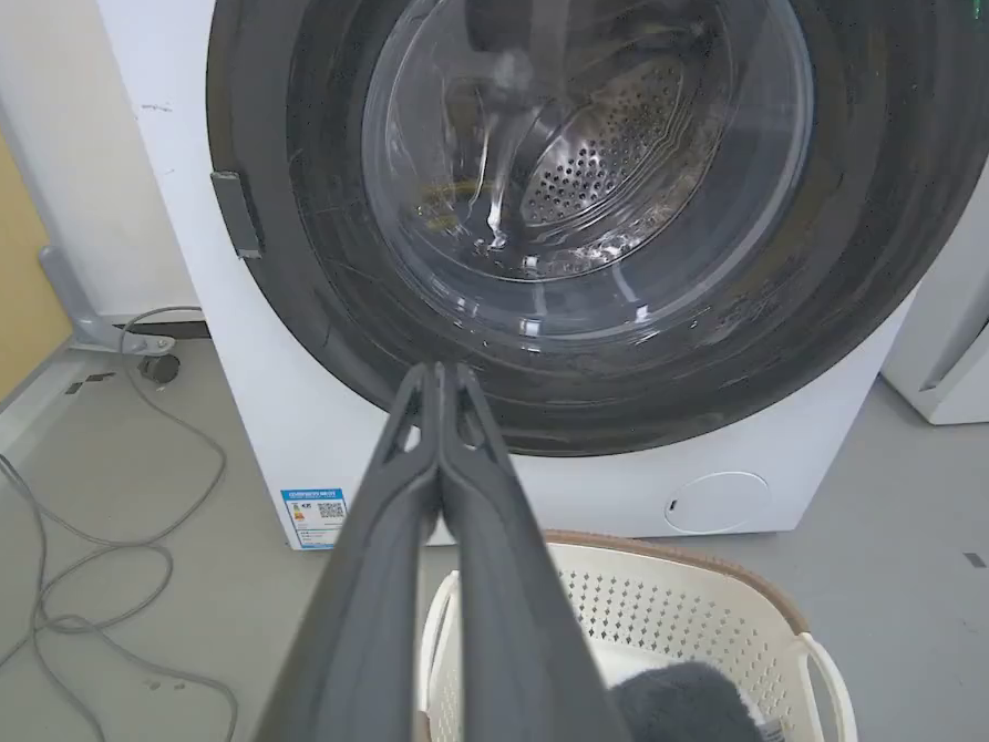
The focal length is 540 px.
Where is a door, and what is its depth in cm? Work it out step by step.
Position in the image: (878, 240)
Endpoints: (222, 209), (962, 209)
Size in pixels = 962 - 222 = 740 px
Actual size ≈ 48.5 cm
Depth = focal length * actual size / size in pixels = 540 * 48.5 / 740 = 35.4 cm
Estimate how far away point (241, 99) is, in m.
0.342
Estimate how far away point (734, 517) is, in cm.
62.4
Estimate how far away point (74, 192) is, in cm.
95.1
